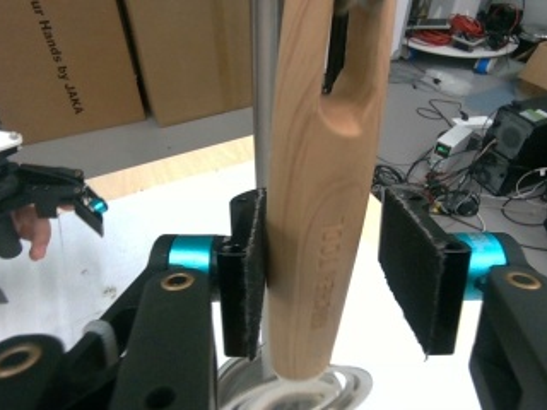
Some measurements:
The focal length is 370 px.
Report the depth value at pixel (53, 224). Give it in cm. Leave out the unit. 56
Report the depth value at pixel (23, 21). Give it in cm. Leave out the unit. 150
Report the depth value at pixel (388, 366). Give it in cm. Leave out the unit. 39
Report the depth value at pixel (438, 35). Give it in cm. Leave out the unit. 249
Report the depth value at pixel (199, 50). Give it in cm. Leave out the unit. 180
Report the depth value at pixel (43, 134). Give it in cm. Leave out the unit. 183
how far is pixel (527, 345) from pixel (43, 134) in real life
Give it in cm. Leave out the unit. 214
